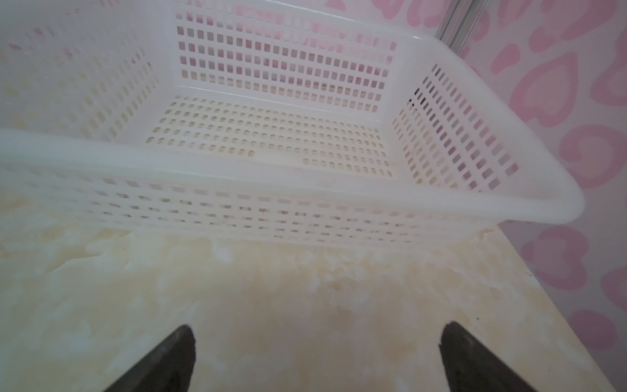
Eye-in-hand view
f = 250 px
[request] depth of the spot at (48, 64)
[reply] 16.1 cm.
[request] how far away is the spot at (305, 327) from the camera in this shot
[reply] 16.7 cm.
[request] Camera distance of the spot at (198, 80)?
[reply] 29.7 cm.
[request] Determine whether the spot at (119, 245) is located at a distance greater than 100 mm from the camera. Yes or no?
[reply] Yes.
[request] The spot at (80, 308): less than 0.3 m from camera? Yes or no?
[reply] Yes.
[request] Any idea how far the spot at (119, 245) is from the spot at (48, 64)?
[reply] 11.8 cm.
